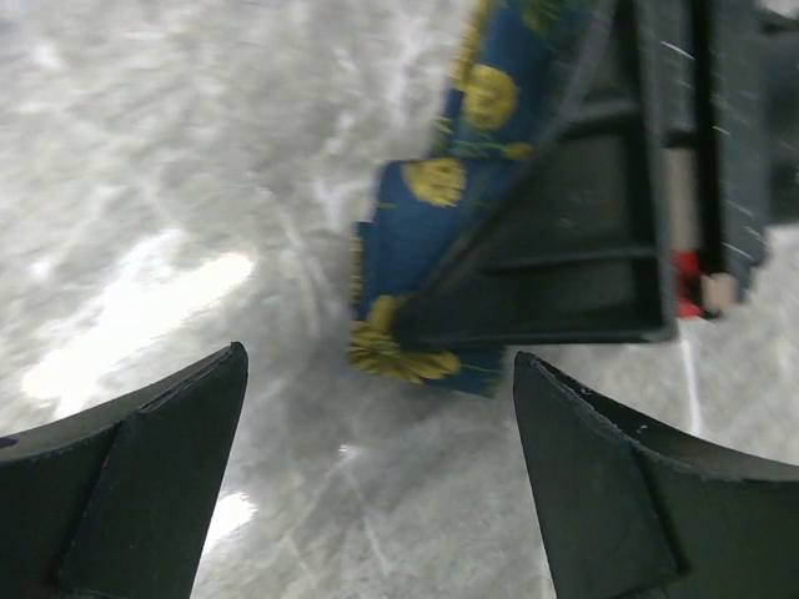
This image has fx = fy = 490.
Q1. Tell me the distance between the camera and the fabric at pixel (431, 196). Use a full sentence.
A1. In this image, the depth of the fabric is roughly 15.3cm.

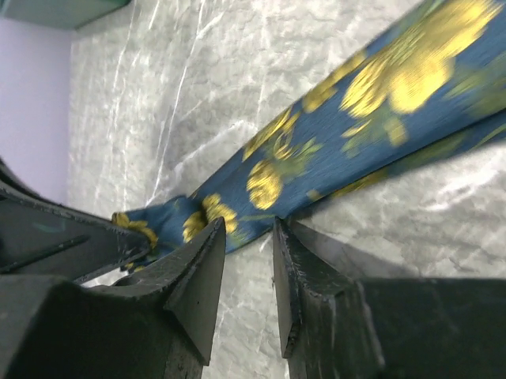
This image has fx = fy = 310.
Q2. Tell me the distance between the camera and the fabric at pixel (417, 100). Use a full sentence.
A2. In this image, the depth of the fabric is roughly 9.0cm.

